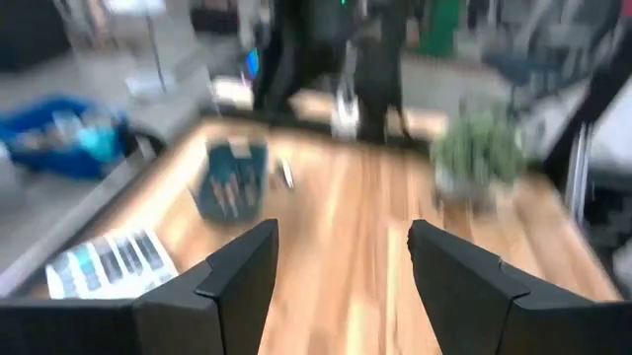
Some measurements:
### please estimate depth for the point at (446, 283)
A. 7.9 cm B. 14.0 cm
A.

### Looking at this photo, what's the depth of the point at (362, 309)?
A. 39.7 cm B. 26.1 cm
A.

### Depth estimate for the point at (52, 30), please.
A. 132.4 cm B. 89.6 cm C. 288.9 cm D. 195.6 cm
C.

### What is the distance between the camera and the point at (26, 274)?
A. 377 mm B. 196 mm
A.

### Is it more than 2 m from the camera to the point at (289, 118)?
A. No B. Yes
A.

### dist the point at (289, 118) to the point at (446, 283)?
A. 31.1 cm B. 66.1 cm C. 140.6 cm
B.

